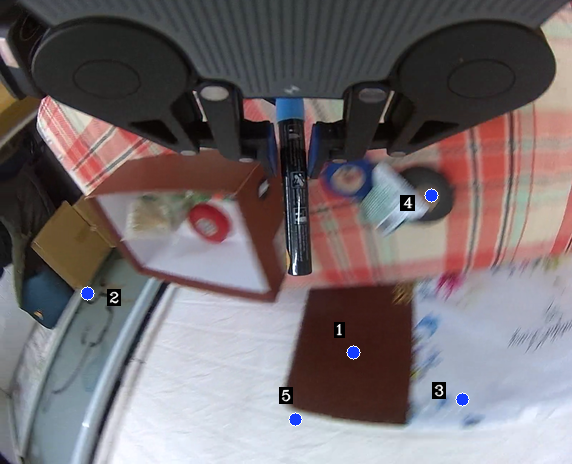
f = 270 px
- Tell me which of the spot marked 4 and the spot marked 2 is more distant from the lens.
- the spot marked 2
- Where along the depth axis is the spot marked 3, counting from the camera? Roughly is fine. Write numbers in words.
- twenty-six centimetres
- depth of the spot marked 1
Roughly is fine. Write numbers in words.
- thirty-nine centimetres
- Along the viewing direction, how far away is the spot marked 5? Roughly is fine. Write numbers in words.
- thirty-seven centimetres
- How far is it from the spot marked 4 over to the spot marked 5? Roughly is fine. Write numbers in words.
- forty centimetres
